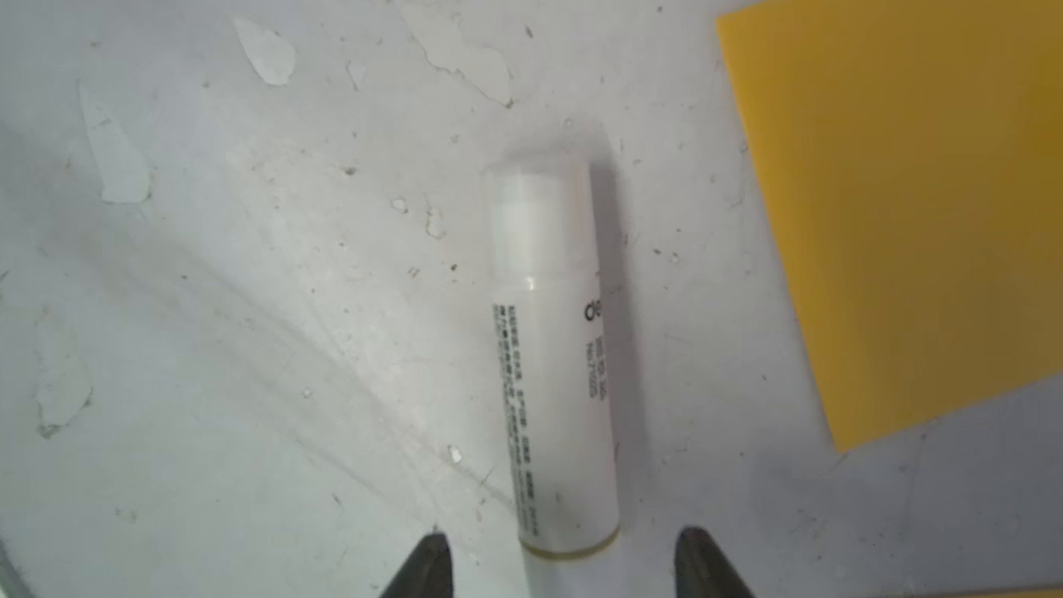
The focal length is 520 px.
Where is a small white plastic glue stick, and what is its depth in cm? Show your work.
Location: (551, 374)
Edge pixels: (503, 393), (607, 385)
Span in pixels = sqrt((607 - 503)^2 + (393 - 385)^2) = 104 px
Physical span: about 2.4 cm
Distance = focal length * physical span / span in pixels = 520 * 2.4 / 104 = 12.0 cm
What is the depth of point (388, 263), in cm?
13.4
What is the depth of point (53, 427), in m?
0.137
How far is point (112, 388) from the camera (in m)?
0.136
